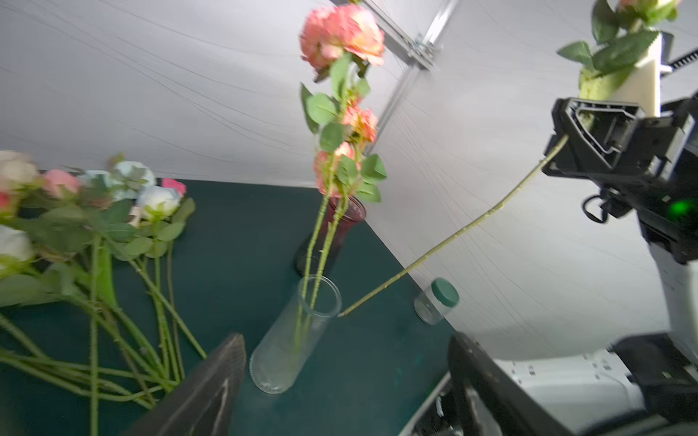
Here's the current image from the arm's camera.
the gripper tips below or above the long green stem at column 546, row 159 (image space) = below
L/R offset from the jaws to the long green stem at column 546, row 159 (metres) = right: 0.223
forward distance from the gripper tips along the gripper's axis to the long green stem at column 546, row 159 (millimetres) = 203
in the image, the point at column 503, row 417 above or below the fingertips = below
